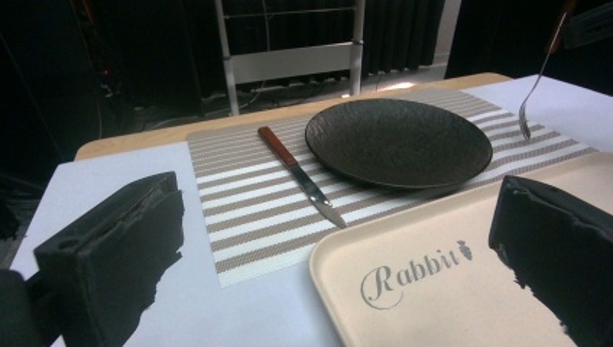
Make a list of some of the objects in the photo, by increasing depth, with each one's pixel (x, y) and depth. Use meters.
beige tray: [427, 275]; 0.230 m
striped placemat: [259, 221]; 0.283 m
knife with wooden handle: [313, 193]; 0.311 m
black round plate: [383, 142]; 0.380 m

